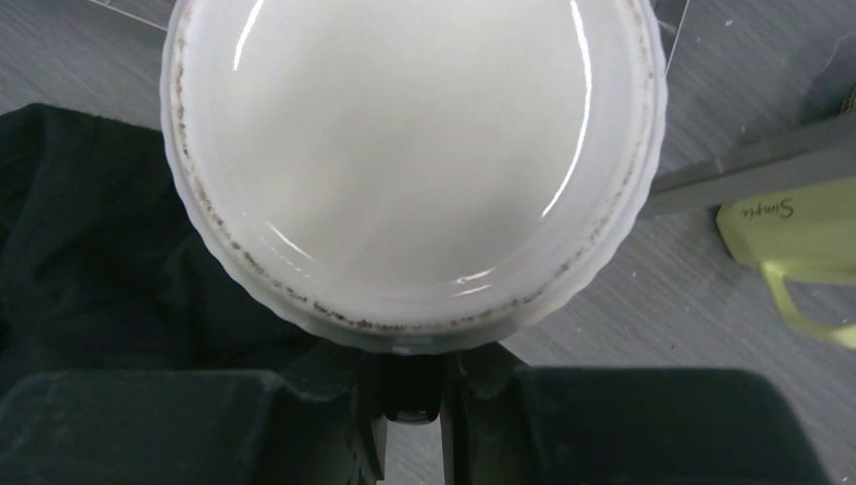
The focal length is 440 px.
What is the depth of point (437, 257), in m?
0.077
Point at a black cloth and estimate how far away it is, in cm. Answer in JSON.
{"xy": [123, 298], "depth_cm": 17.6}
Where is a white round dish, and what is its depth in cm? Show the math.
Location: (414, 140)
Edges: (174, 176), (652, 176)
Span in the image = 652 - 174 = 478 px
Real span ≈ 8.0 cm
Distance from the camera = focal length · real span / span in the image = 440 · 8.0 / 478 = 7.4 cm
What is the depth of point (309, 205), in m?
0.078
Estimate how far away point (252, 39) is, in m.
0.076
